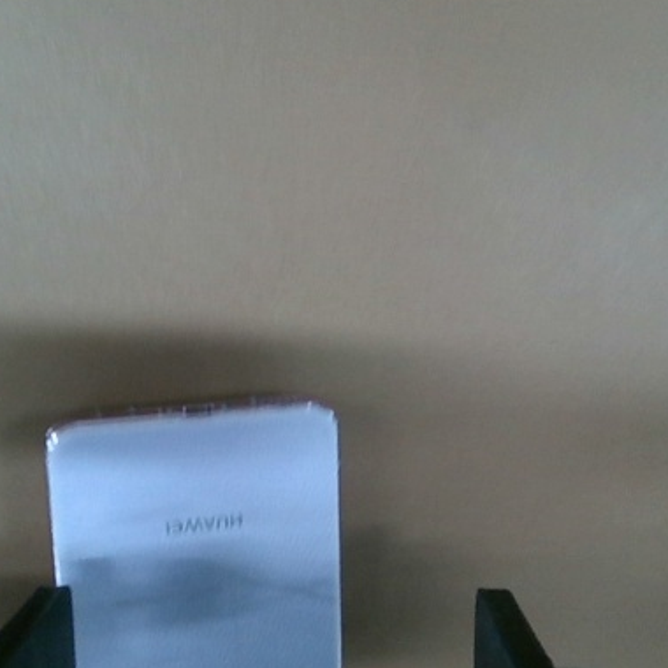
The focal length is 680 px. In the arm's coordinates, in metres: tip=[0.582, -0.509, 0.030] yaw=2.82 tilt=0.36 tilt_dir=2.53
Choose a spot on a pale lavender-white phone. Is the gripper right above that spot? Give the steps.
Pale lavender-white phone: pixel (194, 570)
Spot straight below the gripper: (267, 589)
Offset right in the picture: about -0.017 m
Offset up in the picture: about 0.008 m
Picture right, in the arm's axes = (cos(yaw), sin(yaw)) = (cos(2.82), sin(2.82)) = (-0.949, 0.316)
Picture up, in the arm's axes = (-sin(yaw), cos(yaw)) = (-0.316, -0.949)
Move = offset right * picture right + offset up * picture up = -0.017 * (-0.949, 0.316) + 0.008 * (-0.316, -0.949) = (0.014, -0.013) m
Target = tip + move = (0.582, -0.509) + (0.014, -0.013) = (0.596, -0.522) m
Length of the move = sqrt(0.014^2 + (-0.013)^2) = 0.019 m
Lined up (within 0.02 m)? 0.019 < 0.02, so yes
